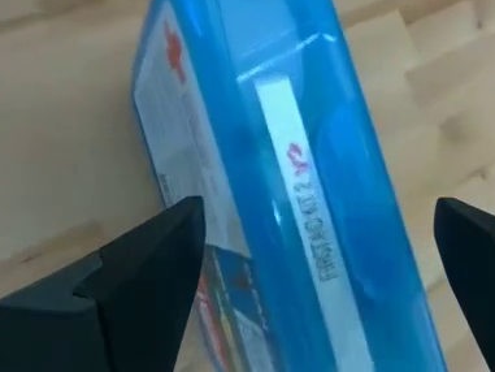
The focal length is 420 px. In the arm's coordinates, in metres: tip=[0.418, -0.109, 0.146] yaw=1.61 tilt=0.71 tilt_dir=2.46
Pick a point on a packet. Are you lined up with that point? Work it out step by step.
Packet: at (294, 151)
Spot straight below the gripper: (323, 215)
Error right in the picture: about -0.013 m
Error up in the picture: about 0.015 m
Picture right, in the arm's axes = (cos(yaw), sin(yaw)) = (cos(1.61), sin(1.61)) = (-0.039, 0.999)
Picture up, in the arm's axes = (-sin(yaw), cos(yaw)) = (-0.999, -0.039)
Move = error right * picture right + error up * picture up = -0.013 * (-0.039, 0.999) + 0.015 * (-0.999, -0.039) = (-0.014, -0.014) m
Target = tip + move = (0.418, -0.109) + (-0.014, -0.014) = (0.404, -0.123) m
Length of the move = sqrt((-0.014)^2 + (-0.014)^2) = 0.01980 m
Lined up (within 0.02 m)? 0.01980 < 0.02, so yes
